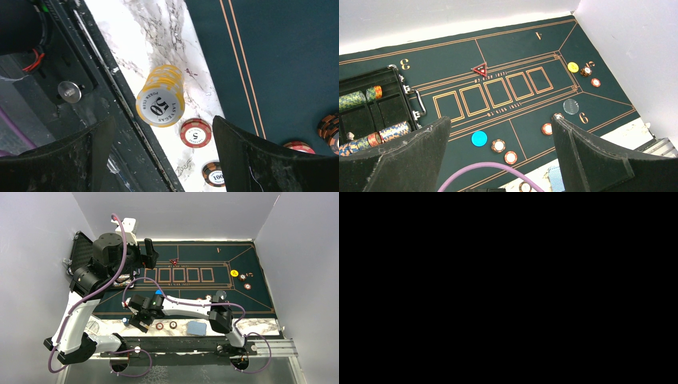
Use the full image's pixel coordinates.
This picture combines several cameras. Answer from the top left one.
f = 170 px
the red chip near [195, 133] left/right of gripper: right
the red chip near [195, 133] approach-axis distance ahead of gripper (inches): 1.0
